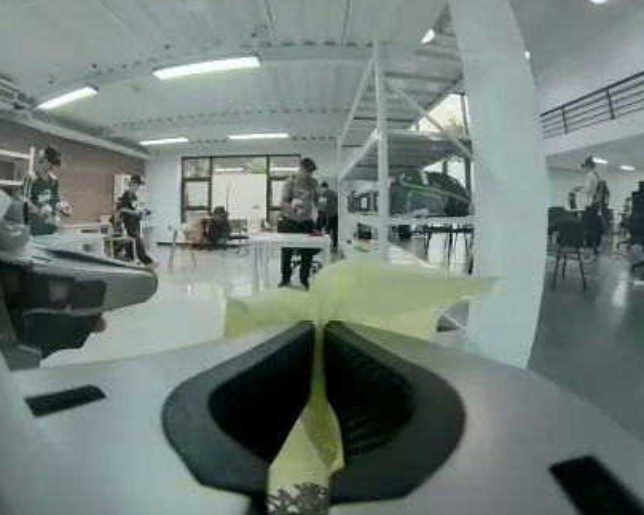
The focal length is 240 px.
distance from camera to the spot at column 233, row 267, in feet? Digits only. 13.6
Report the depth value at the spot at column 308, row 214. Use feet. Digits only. 9.7
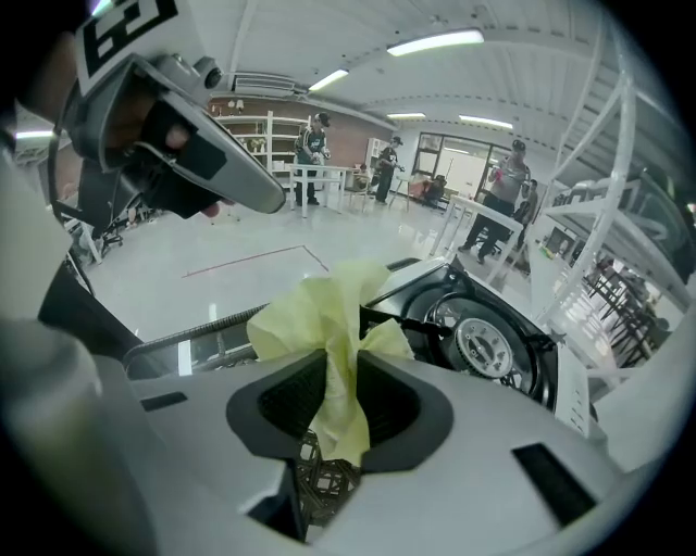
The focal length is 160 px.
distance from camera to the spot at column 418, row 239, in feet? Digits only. 7.6
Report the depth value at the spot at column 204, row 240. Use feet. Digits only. 5.4
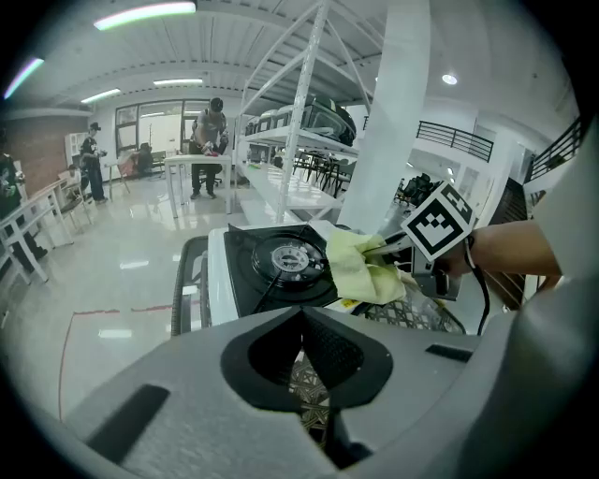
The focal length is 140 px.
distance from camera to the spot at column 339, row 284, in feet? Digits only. 0.7
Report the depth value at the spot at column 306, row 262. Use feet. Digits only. 0.8
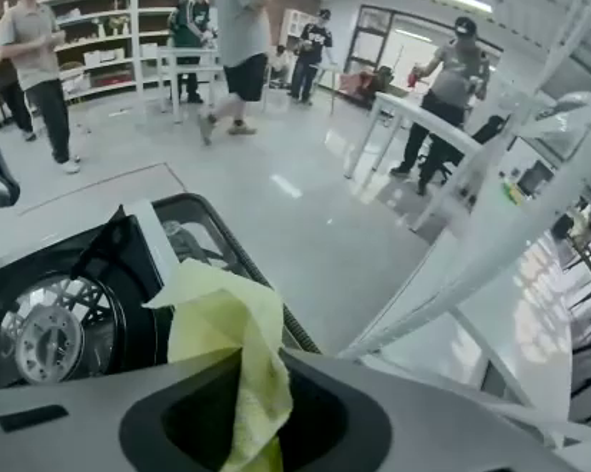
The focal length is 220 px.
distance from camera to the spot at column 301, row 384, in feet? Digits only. 0.3
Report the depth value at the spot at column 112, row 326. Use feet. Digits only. 0.4
